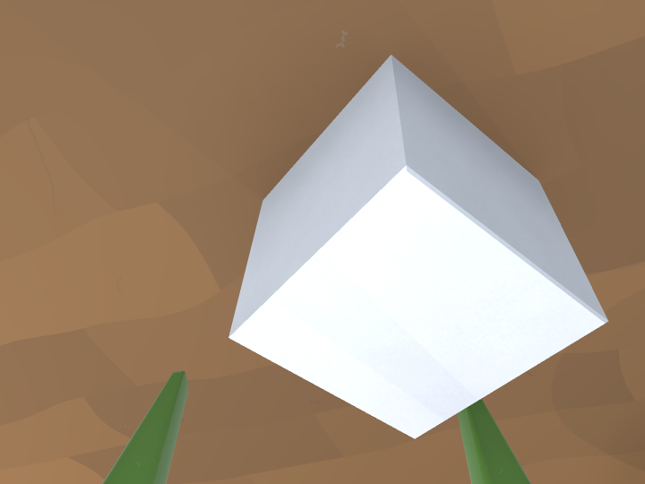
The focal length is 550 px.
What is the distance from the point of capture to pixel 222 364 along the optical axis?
0.223 metres

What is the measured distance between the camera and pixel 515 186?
0.140 metres

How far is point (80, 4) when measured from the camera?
141 mm

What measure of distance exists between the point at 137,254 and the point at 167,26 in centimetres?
8.0

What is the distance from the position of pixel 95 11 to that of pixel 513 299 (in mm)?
124

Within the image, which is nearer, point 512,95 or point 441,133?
point 441,133

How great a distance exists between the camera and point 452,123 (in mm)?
140

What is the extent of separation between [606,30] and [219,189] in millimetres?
114

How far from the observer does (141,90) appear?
0.154 meters

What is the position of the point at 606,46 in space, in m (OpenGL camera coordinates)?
(0.072, 0.050, -0.140)

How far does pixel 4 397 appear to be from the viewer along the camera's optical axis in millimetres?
245

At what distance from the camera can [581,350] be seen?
20.8 centimetres

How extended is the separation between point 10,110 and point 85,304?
3.03 inches

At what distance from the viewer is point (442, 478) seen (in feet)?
0.872

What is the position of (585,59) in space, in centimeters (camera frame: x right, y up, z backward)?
(6.8, 4.7, -14.3)

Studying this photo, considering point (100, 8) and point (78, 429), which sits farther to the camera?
point (78, 429)

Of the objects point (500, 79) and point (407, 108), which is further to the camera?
point (500, 79)

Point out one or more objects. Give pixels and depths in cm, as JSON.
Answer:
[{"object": "block", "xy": [409, 262], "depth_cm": 11.1}]
